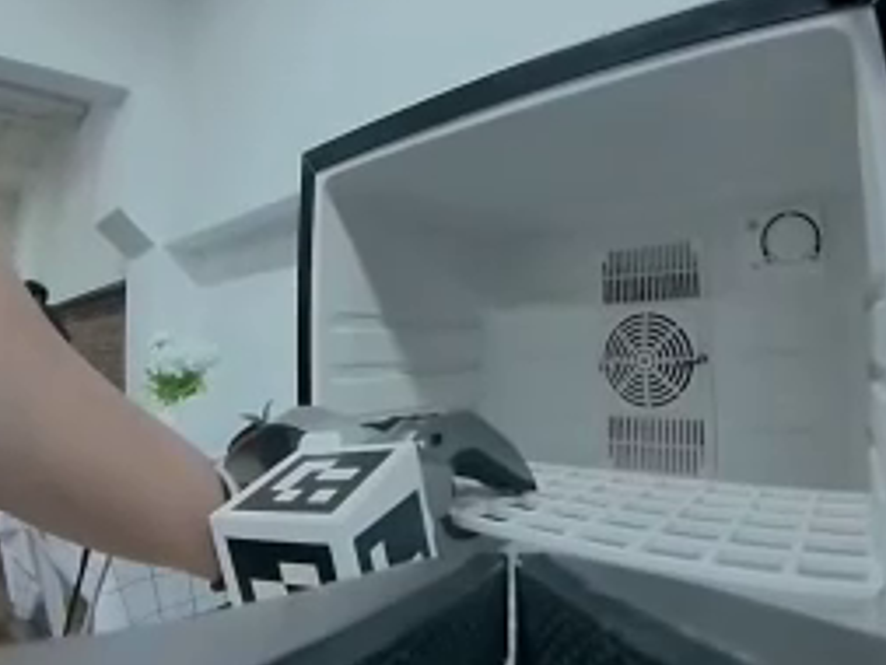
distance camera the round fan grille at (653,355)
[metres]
Approx. 0.454 metres.
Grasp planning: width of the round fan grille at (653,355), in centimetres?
Approx. 8.4 centimetres.
